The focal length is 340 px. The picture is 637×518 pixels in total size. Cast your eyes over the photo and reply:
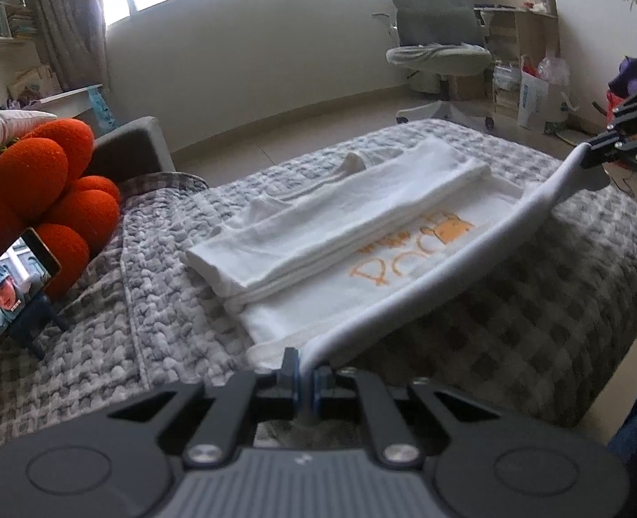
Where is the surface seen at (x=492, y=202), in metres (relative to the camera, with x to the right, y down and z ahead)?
(0.193, -0.064, 0.333)

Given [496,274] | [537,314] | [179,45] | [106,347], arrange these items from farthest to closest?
[179,45] → [106,347] → [496,274] → [537,314]

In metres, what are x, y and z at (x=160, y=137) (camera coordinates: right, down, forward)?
(-0.370, -0.294, 0.697)

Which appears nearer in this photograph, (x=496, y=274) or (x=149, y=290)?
(x=496, y=274)

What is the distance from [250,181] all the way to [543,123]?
1791 millimetres

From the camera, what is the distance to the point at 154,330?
28.6 cm

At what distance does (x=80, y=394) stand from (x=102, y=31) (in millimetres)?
2050

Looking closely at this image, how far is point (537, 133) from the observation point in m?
1.510

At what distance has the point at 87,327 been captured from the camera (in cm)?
32.5

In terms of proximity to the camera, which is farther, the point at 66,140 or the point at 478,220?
the point at 66,140

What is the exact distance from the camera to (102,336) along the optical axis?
0.310m

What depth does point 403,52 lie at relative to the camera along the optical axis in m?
1.278

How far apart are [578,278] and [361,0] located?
2431mm

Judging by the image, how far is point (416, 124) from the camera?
580mm

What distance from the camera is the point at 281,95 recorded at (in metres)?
2.040

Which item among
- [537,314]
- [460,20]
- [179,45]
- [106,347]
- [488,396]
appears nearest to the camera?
[488,396]

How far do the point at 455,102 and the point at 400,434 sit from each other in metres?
2.034

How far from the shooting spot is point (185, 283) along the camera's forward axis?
0.326 m

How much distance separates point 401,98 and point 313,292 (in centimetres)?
238.6

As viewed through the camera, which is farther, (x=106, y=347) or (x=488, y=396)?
(x=106, y=347)

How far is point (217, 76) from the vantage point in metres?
1.827

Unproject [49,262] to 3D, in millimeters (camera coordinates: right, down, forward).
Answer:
(-336, 0, 321)

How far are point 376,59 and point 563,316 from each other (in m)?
2.420
